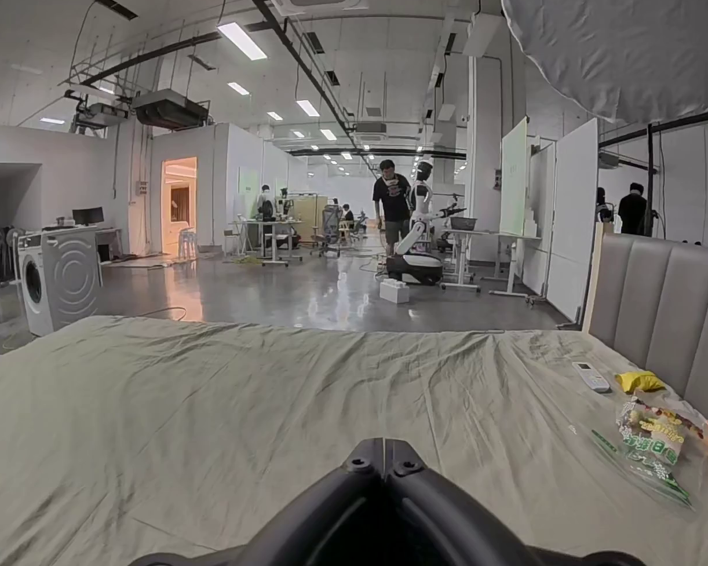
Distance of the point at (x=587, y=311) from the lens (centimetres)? It's 94.4 centimetres away.
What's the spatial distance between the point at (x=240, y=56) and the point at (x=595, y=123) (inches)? Estimated: 270.8 inches.
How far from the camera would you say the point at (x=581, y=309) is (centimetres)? 223.5 centimetres from the camera.
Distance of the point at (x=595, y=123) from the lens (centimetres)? It's 192.8 centimetres away.
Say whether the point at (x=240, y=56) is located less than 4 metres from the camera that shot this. no
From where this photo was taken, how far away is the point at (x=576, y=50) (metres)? Estimated at 0.754 metres.
